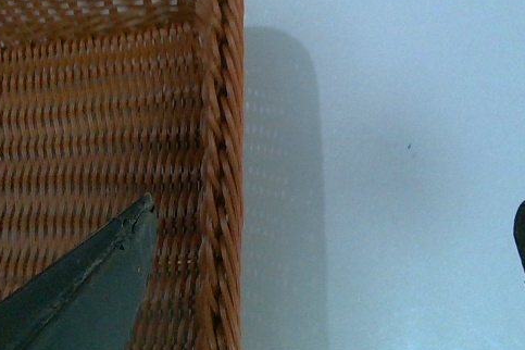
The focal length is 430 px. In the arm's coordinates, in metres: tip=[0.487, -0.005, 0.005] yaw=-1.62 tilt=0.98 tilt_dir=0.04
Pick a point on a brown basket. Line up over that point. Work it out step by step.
Brown basket: at (98, 27)
Going straight down, the gripper lands at: (346, 273)
Error right in the picture ≈ -0.144 m
Error up in the picture ≈ 0.134 m
Picture right, in the arm's axes = (cos(yaw), sin(yaw)) = (cos(-1.62), sin(-1.62)) = (-0.049, -0.999)
Picture up, in the arm's axes = (-sin(yaw), cos(yaw)) = (0.999, -0.049)
Move = error right * picture right + error up * picture up = -0.144 * (-0.049, -0.999) + 0.134 * (0.999, -0.049) = (0.141, 0.137) m
New position = tip + move = (0.487, -0.005) + (0.141, 0.137) = (0.628, 0.132) m
Length of the move = sqrt(0.141^2 + 0.137^2) = 0.197 m
Already lined up (within 0.02 m)? 0.197 >= 0.02, so no
